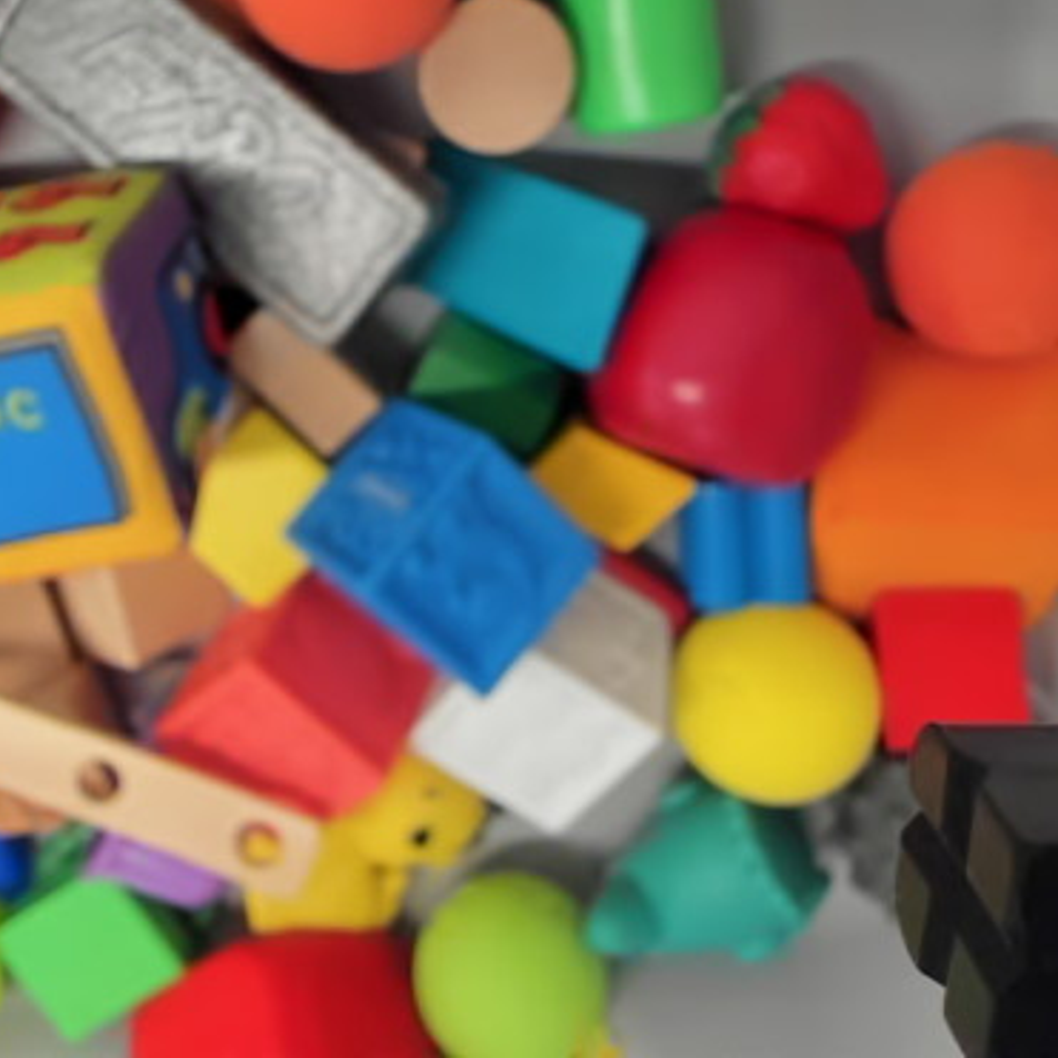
**If this photo were rotated a quarter turn clockwise, which part would the yellow ball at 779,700 end up in, bottom or top?**
Bottom

**The arm sets a ruler down so it separates the silver grey block at 86,44 from the yellow ball. Which side of the ruler is the yellow ball on in the image, right or left?**
Right

**To crop this photo so the silver grey block at 86,44 stays in but the teal rubber toy at 722,874 is cut off, which side should I trim from, right or left?**
Right

**Suppose the picture is drawn on a screen starting at its top row. Which shows up first, the silver grey block at 86,44 or the round red toy at 734,372?**
The silver grey block

